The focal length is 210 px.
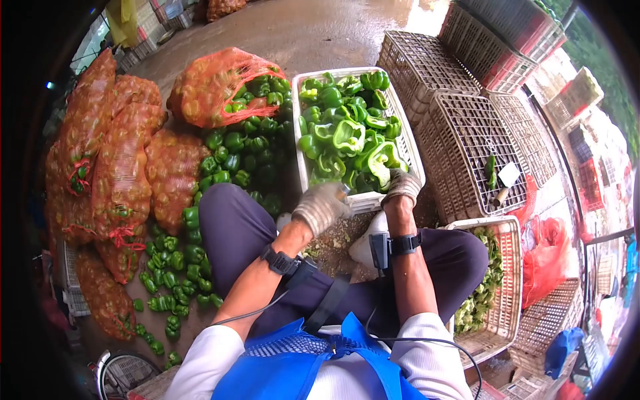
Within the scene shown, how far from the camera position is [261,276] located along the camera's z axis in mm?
312

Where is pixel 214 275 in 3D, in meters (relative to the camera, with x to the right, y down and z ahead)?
(-0.238, 0.133, 0.329)

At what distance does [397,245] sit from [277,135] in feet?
2.10

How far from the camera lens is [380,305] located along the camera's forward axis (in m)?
0.39

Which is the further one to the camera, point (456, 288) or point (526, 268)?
point (526, 268)

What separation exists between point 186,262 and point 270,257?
678 mm

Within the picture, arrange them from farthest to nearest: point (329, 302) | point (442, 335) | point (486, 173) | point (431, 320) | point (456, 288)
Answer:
point (486, 173) > point (329, 302) > point (456, 288) > point (431, 320) > point (442, 335)

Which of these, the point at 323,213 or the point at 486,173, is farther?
the point at 486,173

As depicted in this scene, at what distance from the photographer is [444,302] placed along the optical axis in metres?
0.32

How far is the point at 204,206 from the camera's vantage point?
32.2 centimetres

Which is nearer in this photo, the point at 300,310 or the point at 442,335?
the point at 442,335

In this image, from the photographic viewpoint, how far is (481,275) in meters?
0.31

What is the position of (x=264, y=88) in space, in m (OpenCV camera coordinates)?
(-0.321, -0.522, 0.752)

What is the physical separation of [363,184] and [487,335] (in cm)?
84.4

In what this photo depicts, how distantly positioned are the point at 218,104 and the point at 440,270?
2.645 ft

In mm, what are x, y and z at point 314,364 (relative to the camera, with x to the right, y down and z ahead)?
(-24, 164, 165)

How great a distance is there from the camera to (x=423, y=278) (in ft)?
1.10

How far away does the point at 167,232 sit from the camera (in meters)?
0.66

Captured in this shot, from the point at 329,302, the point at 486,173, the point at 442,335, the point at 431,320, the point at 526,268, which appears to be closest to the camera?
the point at 442,335

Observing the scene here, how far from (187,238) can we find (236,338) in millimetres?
619

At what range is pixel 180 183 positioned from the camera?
65.1cm

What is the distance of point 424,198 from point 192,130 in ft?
3.65

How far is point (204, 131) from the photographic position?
70.5cm
